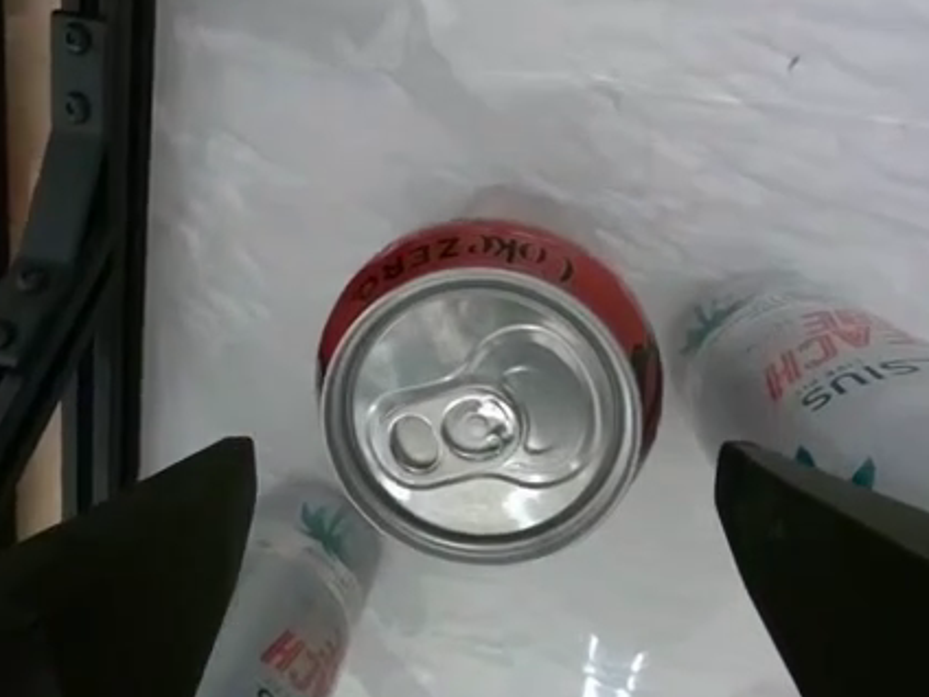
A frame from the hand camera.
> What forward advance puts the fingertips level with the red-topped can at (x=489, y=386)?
around 0.9 cm
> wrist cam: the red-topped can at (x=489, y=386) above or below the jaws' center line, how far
up by 0.9 cm
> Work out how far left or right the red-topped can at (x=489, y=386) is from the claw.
right by 0.1 cm
